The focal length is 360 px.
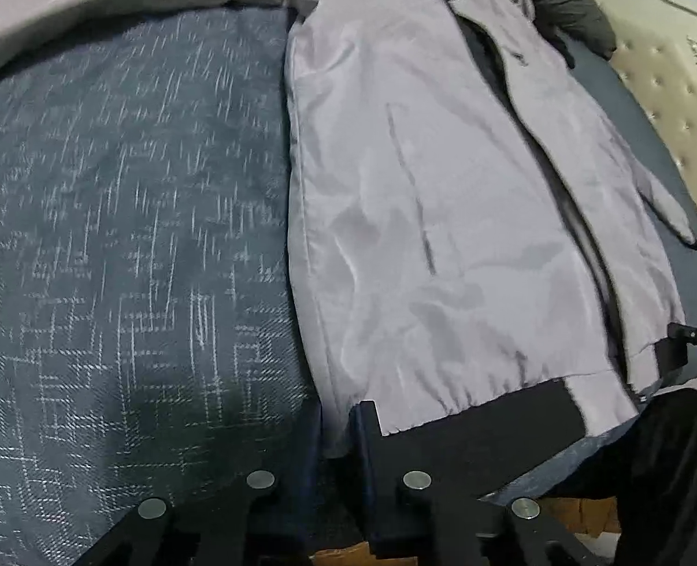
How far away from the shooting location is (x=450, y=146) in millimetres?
233

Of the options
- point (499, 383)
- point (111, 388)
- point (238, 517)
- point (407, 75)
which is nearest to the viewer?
point (238, 517)

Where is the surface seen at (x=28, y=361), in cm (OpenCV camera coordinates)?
(-12.8, 2.8, 9.7)

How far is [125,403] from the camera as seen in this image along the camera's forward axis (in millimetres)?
109

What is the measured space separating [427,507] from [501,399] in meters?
0.101

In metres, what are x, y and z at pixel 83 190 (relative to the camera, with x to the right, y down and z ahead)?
(-0.122, -0.047, 0.129)

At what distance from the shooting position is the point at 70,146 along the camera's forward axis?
0.133 m

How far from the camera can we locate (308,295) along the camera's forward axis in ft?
0.486

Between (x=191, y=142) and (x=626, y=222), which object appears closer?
(x=191, y=142)

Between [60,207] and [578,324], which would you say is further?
[578,324]

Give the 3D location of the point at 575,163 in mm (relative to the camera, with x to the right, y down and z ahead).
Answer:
(253, -140, 326)

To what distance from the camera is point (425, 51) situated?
0.934ft

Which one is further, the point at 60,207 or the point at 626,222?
the point at 626,222

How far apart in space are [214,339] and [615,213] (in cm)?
42.4

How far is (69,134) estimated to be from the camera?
13.4cm

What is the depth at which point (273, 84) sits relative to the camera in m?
0.197

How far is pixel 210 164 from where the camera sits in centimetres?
15.9

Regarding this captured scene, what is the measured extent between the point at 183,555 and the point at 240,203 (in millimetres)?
142

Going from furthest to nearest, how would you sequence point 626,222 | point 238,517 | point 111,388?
point 626,222 → point 111,388 → point 238,517

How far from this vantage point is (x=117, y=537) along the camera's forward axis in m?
0.047

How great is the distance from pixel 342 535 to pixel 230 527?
0.284 ft

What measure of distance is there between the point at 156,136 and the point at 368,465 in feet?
0.577

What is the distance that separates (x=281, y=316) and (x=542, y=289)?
0.161 meters
